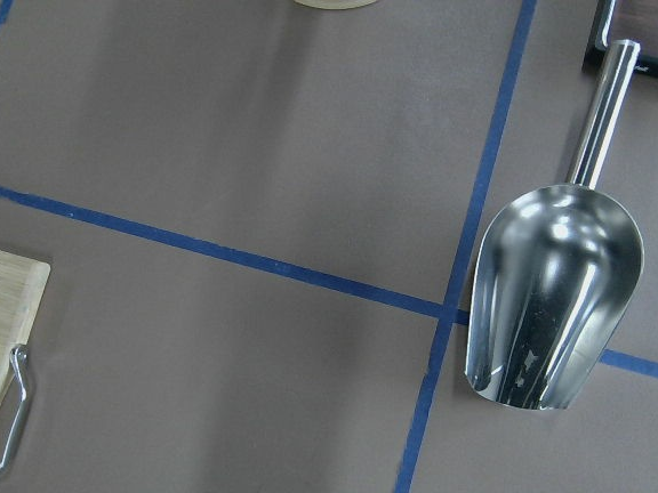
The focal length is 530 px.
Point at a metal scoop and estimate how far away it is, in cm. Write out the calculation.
Location: (561, 257)
Endpoints: (518, 198), (642, 260)
Apparent size = √((642 - 518)² + (260 - 198)²) = 139 px
Physical size ≈ 8.3 cm
Distance from the camera = focal length × physical size / apparent size = 530 × 8.3 / 139 = 31.6 cm
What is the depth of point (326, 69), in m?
0.394
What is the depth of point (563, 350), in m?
0.334
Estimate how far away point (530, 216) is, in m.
0.334
